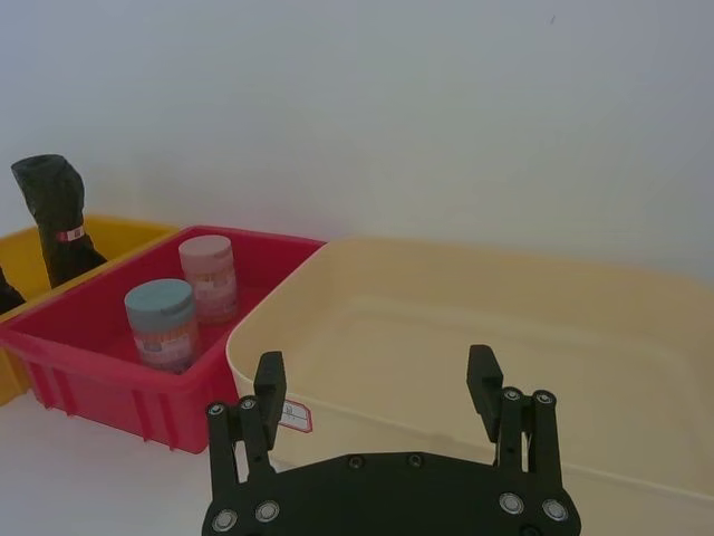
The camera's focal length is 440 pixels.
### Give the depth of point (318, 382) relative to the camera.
38 centimetres

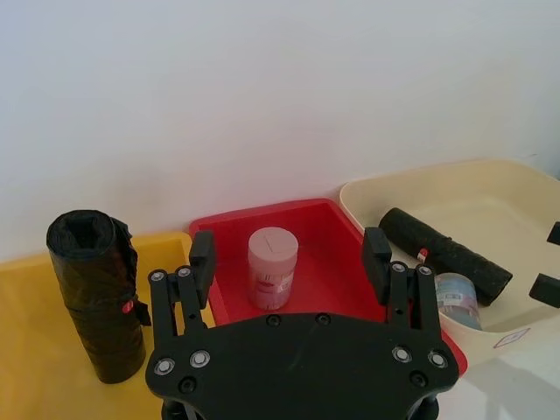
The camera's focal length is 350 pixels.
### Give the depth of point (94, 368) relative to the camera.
30 centimetres

